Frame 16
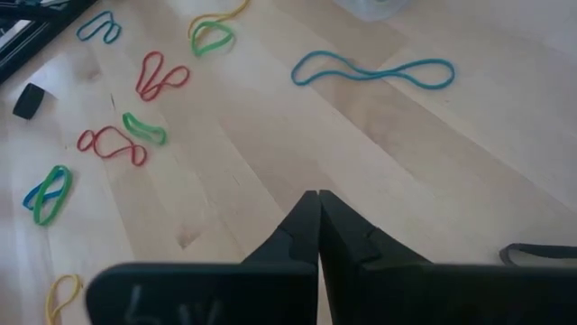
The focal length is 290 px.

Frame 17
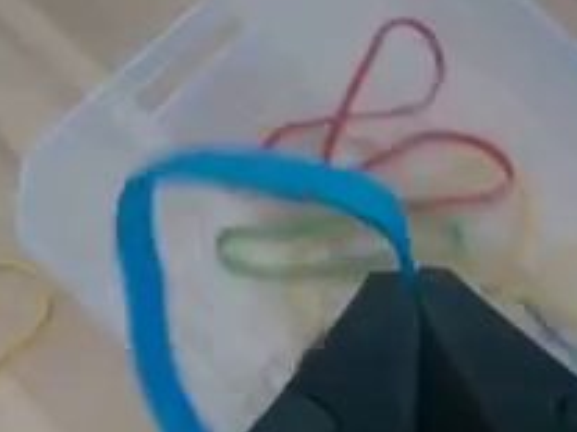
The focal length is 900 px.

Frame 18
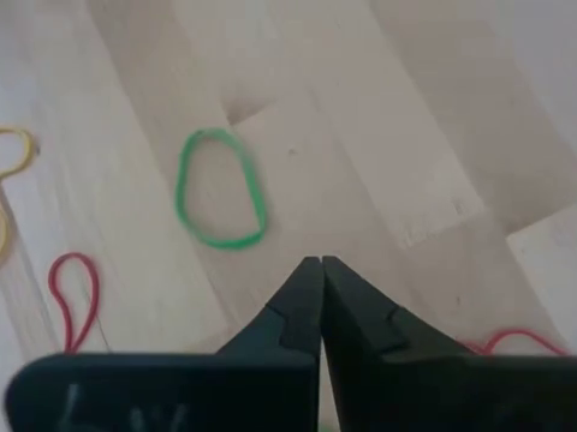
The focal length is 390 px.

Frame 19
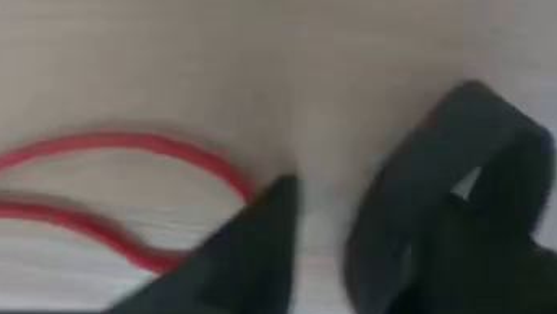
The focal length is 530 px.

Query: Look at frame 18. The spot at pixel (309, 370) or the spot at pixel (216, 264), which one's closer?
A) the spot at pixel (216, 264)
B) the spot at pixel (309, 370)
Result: B) the spot at pixel (309, 370)
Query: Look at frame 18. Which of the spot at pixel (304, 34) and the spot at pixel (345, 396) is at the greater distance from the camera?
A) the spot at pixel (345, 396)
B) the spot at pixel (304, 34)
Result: B) the spot at pixel (304, 34)
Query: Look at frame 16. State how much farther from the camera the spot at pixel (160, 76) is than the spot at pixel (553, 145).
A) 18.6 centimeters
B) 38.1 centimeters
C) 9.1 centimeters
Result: A) 18.6 centimeters
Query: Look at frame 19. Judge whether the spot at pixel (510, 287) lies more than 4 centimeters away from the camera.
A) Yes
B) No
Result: A) Yes
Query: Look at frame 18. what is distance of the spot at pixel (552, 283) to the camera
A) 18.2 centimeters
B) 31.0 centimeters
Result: A) 18.2 centimeters
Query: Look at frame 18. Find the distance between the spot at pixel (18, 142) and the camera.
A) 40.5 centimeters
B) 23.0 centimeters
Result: B) 23.0 centimeters
